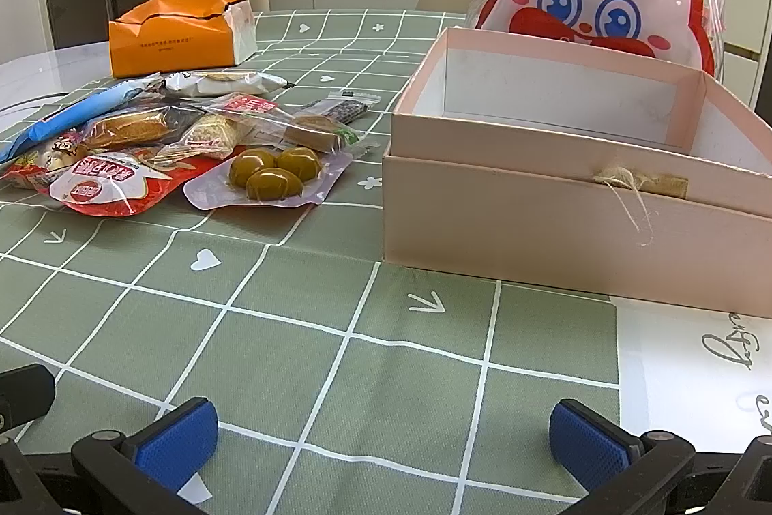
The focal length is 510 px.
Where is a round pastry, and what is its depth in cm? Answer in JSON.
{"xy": [253, 160], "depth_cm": 26.7}
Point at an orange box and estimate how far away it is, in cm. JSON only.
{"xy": [196, 28], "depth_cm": 46.4}
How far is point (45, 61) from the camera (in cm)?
74.1
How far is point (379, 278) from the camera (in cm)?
20.7
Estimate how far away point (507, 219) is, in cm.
19.0
